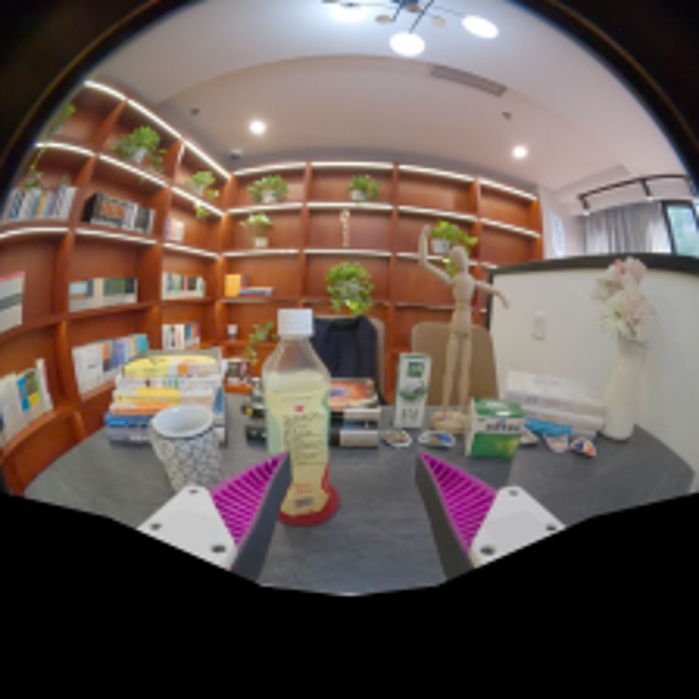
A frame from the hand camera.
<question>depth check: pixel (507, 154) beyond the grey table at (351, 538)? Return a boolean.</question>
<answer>true</answer>
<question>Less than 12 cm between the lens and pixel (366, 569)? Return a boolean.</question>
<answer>false</answer>
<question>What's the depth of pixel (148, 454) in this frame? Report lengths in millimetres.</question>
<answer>around 306 mm</answer>
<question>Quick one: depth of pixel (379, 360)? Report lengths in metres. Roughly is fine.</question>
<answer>around 1.06 m</answer>
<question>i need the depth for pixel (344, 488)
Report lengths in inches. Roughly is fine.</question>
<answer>around 12 in</answer>
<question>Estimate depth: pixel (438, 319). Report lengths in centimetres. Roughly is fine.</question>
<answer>around 245 cm</answer>
